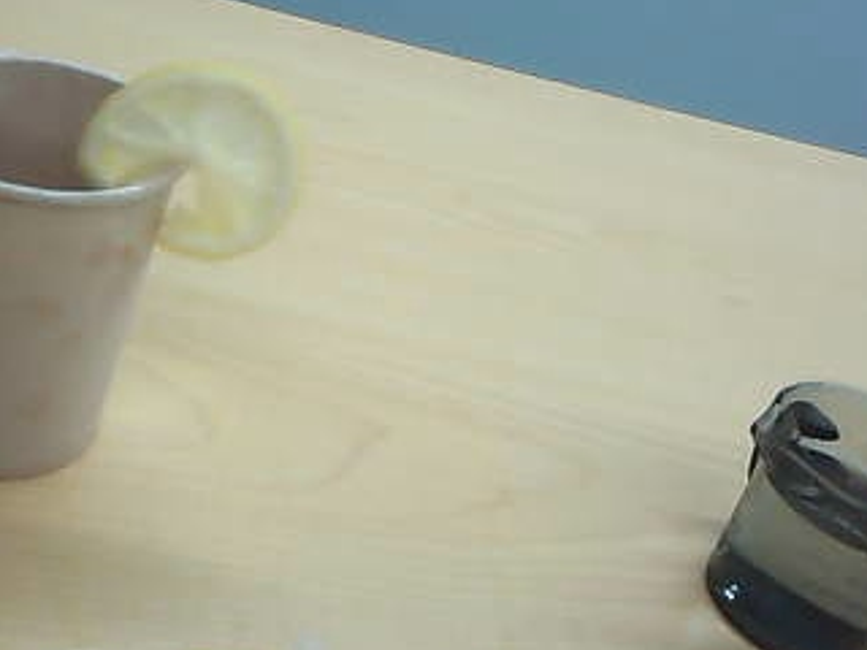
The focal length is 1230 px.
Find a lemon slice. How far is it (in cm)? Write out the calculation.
Position in the image: (199, 117)
Opposite edges: (126, 85), (279, 227)
Apparent size = √((279 - 126)² + (227 - 85)²) = 209 px
Actual size ≈ 5.2 cm
Distance from the camera = focal length · actual size / apparent size = 1230 · 5.2 / 209 = 30.6 cm
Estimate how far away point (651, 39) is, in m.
0.72
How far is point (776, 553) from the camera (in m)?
0.34
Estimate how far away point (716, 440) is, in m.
0.44
